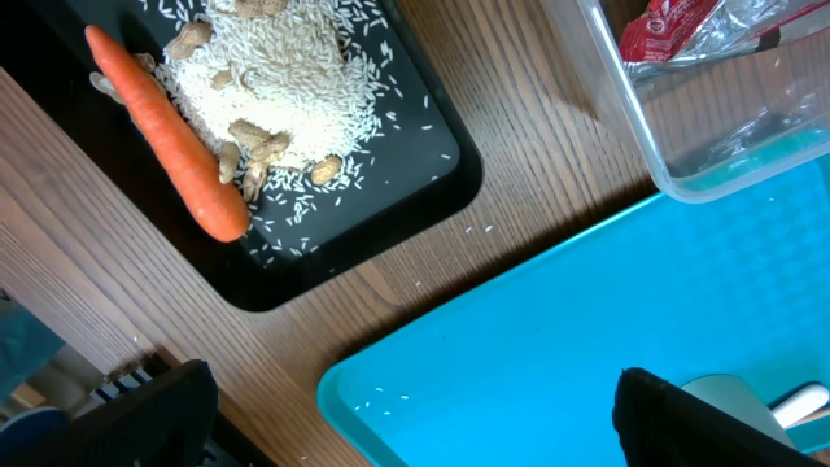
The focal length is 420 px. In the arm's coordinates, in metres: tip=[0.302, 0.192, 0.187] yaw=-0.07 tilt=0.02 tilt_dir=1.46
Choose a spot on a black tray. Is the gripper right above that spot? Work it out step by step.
Black tray: at (419, 186)
Spot straight below the gripper: (415, 158)
Offset right in the image ≈ 0.002 m
Offset up in the image ≈ -0.019 m
Image right, in the arm's axes = (cos(yaw), sin(yaw)) = (cos(-0.07), sin(-0.07)) = (0.998, -0.070)
Image up, in the arm's axes = (-sin(yaw), cos(yaw)) = (0.070, 0.998)
Move = offset right × image right + offset up × image up = 0.002 × (0.998, -0.070) + (-0.019) × (0.070, 0.998) = (0.001, -0.019) m
Target = tip + move = (0.302, 0.192) + (0.001, -0.019) = (0.303, 0.173) m
Distance to move = √(0.001² + (-0.019)²) = 0.019 m
Lined up (within 0.02 m)? 0.019 < 0.02, so yes
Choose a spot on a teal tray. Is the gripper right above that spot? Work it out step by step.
Teal tray: at (681, 292)
Spot straight below the gripper: (415, 158)
Offset right in the image ≈ 0.199 m
Offset up in the image ≈ -0.099 m
Image right, in the arm's axes = (cos(yaw), sin(yaw)) = (cos(-0.07), sin(-0.07)) = (0.998, -0.070)
Image up, in the arm's axes = (-sin(yaw), cos(yaw)) = (0.070, 0.998)
Move = offset right × image right + offset up × image up = 0.199 × (0.998, -0.070) + (-0.099) × (0.070, 0.998) = (0.192, -0.113) m
Target = tip + move = (0.302, 0.192) + (0.192, -0.113) = (0.494, 0.079) m
Distance to move = √(0.192² + (-0.113)²) = 0.223 m
Lined up (within 0.02 m)? 0.223 ≥ 0.02, so no
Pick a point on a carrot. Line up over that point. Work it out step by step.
Carrot: at (217, 208)
Spot straight below the gripper: (415, 158)
Offset right in the image ≈ -0.122 m
Offset up in the image ≈ -0.026 m
Image right, in the arm's axes = (cos(yaw), sin(yaw)) = (cos(-0.07), sin(-0.07)) = (0.998, -0.070)
Image up, in the arm's axes = (-sin(yaw), cos(yaw)) = (0.070, 0.998)
Move = offset right × image right + offset up × image up = -0.122 × (0.998, -0.070) + (-0.026) × (0.070, 0.998) = (-0.124, -0.017) m
Target = tip + move = (0.302, 0.192) + (-0.124, -0.017) = (0.178, 0.175) m
Distance to move = √((-0.124)² + (-0.017)²) = 0.125 m
Lined up to begin with (within 0.02 m)? 0.125 ≥ 0.02, so no
